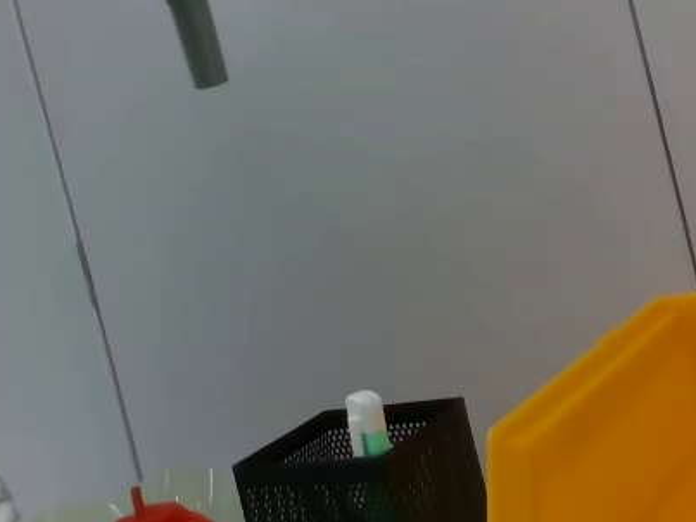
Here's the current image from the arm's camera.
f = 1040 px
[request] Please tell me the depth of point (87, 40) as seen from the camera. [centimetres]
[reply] 67.6 cm
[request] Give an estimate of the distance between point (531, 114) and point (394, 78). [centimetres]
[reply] 7.9 cm
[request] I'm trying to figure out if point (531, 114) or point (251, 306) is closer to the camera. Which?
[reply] point (531, 114)
